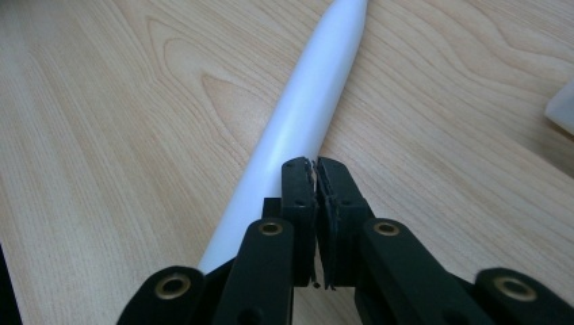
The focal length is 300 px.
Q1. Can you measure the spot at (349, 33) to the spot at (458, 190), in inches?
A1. 3.3 in

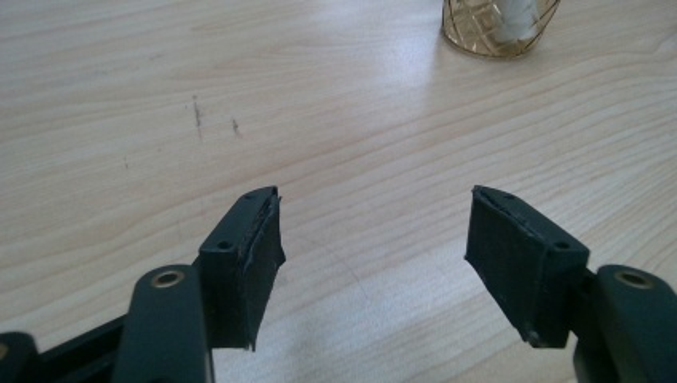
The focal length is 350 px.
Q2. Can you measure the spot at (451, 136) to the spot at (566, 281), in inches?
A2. 5.5 in

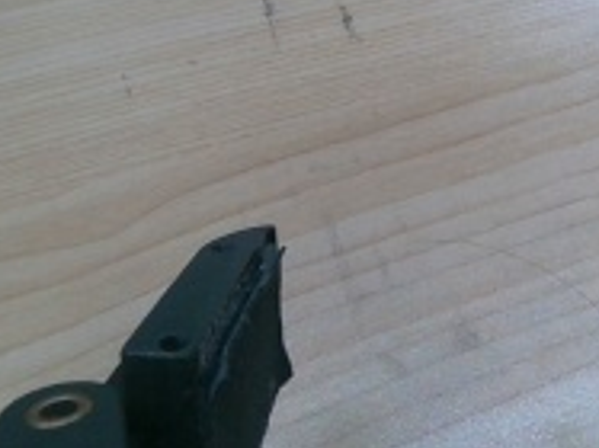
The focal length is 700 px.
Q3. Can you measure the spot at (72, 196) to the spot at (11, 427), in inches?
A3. 4.7 in

